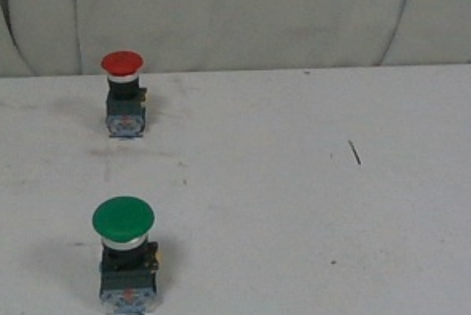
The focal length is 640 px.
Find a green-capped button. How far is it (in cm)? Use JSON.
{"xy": [122, 219], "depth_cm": 38.9}
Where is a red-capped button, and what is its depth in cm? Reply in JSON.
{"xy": [122, 64], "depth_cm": 56.9}
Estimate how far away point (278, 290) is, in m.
0.436
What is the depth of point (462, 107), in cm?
63.1
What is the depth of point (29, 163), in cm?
56.8
